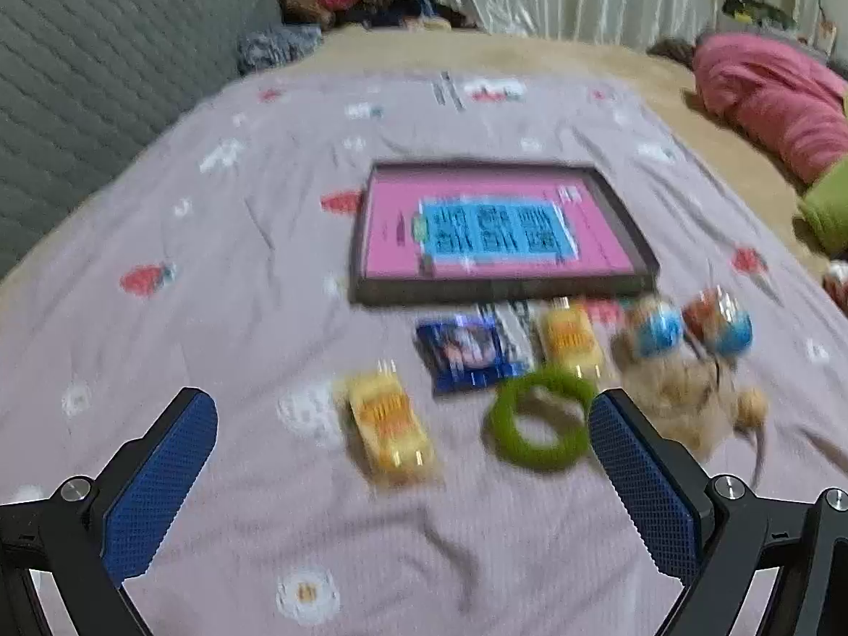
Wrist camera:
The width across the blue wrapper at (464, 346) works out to 6 cm.
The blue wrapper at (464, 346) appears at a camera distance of 34 cm.
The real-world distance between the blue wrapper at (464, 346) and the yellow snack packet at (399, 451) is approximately 10 cm.
